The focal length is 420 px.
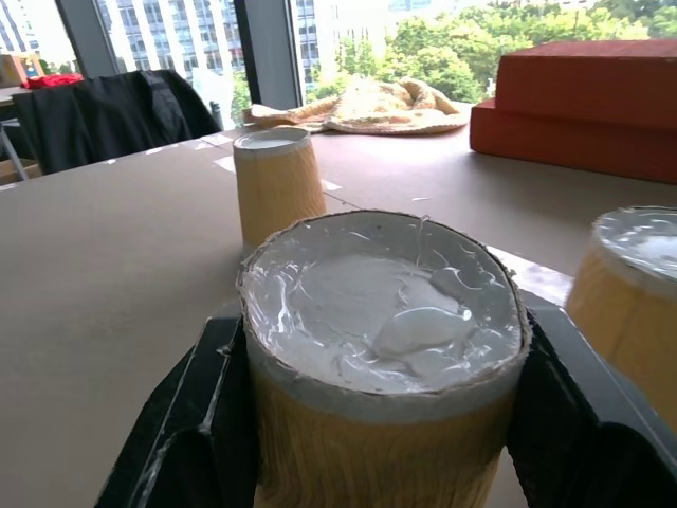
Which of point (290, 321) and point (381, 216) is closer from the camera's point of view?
point (290, 321)

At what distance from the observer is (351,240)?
0.09 meters

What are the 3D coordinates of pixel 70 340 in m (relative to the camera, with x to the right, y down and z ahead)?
(-0.156, 0.051, 0.246)

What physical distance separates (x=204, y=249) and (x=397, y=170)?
8.50 inches

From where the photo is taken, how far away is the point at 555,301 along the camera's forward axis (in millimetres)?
226

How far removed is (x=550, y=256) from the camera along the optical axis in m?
0.27

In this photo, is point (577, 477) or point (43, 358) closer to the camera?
point (577, 477)

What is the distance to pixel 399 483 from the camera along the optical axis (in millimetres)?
65

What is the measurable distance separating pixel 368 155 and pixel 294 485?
45.9cm

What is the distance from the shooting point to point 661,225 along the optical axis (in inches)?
5.52

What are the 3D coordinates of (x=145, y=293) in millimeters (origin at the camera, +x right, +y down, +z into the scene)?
(-127, 26, 282)

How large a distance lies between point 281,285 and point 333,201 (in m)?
0.31

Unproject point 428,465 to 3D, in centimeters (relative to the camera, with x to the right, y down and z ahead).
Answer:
(1.5, 3.2, 6.4)

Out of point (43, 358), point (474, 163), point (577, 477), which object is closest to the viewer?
point (577, 477)

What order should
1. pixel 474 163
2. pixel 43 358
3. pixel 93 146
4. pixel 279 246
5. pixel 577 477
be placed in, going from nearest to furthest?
pixel 577 477 < pixel 279 246 < pixel 43 358 < pixel 474 163 < pixel 93 146

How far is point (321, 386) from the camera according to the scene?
0.200 feet

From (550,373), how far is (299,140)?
22.6 cm

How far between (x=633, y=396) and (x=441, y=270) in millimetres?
37

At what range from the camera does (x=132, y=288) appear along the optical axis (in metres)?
0.29

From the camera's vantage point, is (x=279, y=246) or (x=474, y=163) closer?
(x=279, y=246)

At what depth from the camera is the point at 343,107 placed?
636mm

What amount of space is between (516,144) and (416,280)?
1.295 ft

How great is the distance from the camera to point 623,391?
6.1cm
